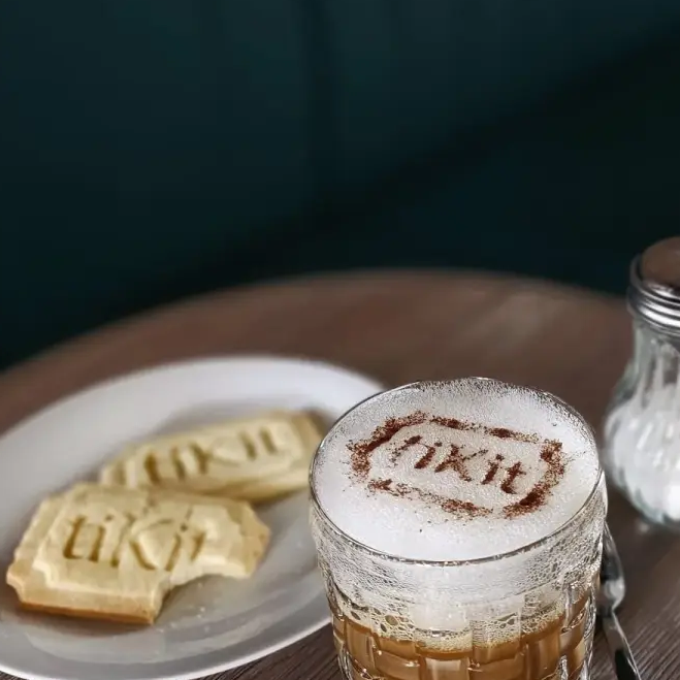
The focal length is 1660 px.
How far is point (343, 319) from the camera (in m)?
0.684
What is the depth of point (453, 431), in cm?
47.1
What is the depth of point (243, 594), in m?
0.510
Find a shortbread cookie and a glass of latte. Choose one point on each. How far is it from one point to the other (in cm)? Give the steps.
Shortbread cookie: at (129, 550), depth ≈ 51.4 cm
Glass of latte: at (462, 584), depth ≈ 43.5 cm
Difference in the image plane ≈ 10.4 cm
Depth difference = 51.4 - 43.5 = 7.9 cm
Distance = √(difference in the image plane² + depth difference²) = √(10.4² + 7.9²) = 13.1 cm
